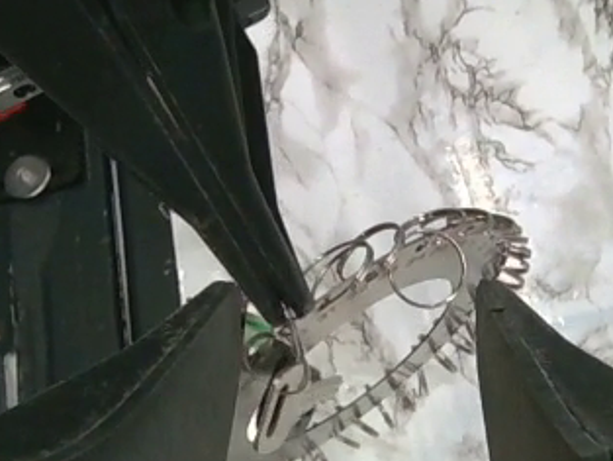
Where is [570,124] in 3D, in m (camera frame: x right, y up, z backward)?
(0.158, 0.063, -0.443)

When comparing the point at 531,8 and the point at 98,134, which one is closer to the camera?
the point at 98,134

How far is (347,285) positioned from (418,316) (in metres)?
0.226

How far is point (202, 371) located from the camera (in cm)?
11.9

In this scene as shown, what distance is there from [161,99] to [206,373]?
65 millimetres

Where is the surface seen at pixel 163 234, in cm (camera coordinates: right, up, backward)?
(-8.5, -0.2, -47.8)

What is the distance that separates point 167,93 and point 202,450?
2.90 inches

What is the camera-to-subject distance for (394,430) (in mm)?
404

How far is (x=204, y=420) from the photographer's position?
0.119m

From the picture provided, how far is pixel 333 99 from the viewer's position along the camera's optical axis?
485 mm

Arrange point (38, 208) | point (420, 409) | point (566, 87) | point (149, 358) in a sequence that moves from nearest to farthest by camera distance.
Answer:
point (149, 358) → point (420, 409) → point (566, 87) → point (38, 208)

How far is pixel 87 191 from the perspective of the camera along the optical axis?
19.61 inches

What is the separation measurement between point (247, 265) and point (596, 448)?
11.9cm

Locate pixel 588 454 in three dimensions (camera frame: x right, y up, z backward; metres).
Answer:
(0.025, -0.020, -0.066)

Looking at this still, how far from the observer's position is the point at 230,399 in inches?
5.47

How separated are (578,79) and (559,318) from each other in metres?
0.151

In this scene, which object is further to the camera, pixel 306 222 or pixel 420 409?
pixel 306 222

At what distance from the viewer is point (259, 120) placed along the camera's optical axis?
0.210 m

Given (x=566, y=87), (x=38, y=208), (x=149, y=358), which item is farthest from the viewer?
(x=38, y=208)

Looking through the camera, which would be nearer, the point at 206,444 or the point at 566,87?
the point at 206,444

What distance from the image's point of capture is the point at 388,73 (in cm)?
48.3

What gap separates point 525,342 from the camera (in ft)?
0.346

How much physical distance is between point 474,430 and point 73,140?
0.307 metres
